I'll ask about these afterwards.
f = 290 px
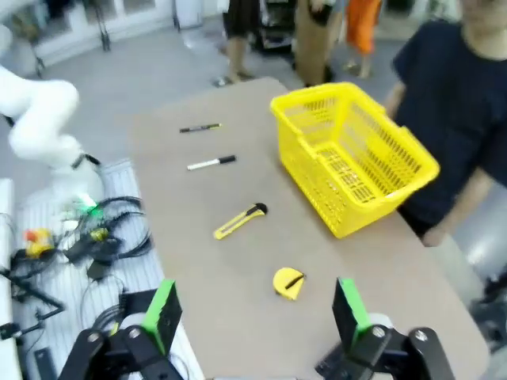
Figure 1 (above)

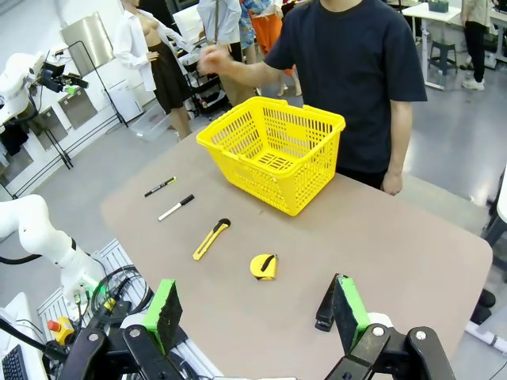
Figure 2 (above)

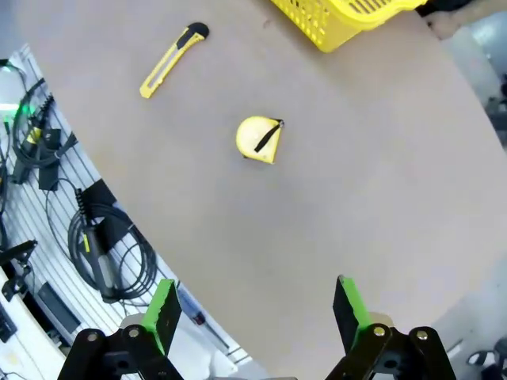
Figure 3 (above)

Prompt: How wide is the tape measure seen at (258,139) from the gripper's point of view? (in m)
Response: 0.059

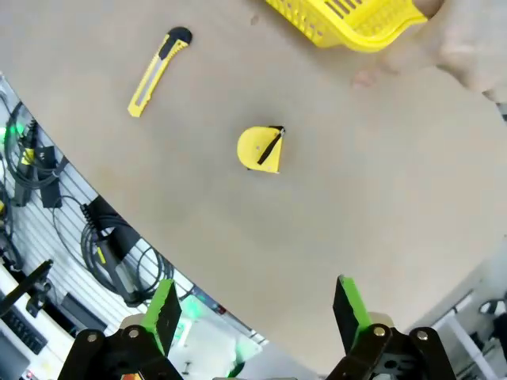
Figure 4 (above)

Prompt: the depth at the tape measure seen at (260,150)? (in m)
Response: 0.374

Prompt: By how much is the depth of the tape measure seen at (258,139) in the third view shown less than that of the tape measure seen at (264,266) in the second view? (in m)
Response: 0.258

